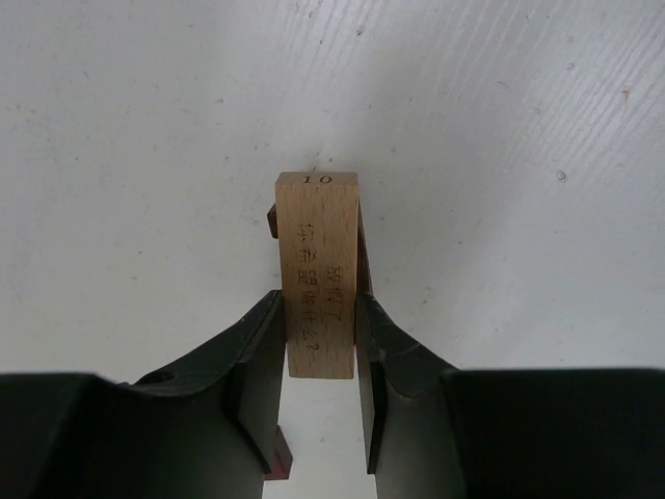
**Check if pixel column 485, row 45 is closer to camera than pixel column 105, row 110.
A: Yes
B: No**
A

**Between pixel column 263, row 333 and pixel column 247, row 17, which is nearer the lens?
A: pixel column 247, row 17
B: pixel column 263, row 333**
B

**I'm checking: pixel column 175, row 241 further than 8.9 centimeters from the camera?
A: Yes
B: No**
A

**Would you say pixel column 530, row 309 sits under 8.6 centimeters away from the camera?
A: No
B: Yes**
A

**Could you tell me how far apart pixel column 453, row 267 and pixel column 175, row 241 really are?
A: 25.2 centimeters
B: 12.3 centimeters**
B

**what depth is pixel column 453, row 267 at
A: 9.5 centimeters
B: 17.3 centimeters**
B

